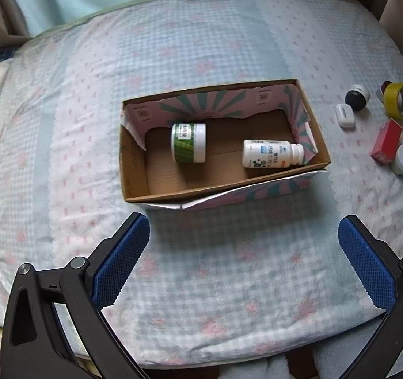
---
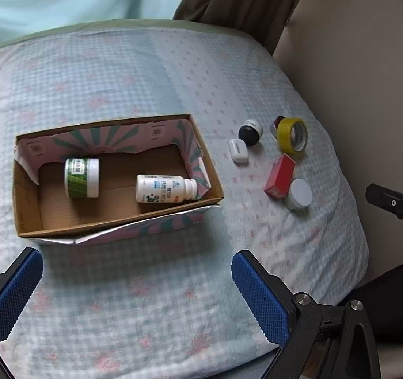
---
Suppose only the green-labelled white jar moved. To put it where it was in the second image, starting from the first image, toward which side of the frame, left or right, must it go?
left
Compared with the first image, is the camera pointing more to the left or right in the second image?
right
